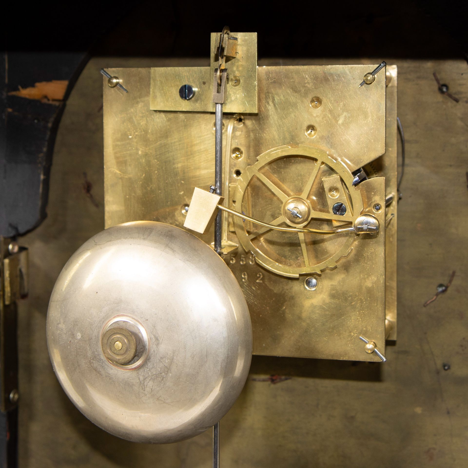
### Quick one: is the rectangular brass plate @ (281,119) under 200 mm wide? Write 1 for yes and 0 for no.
1

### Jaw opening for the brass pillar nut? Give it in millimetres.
I'd estimate 16 mm.

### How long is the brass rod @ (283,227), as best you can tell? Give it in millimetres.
61 mm or so.

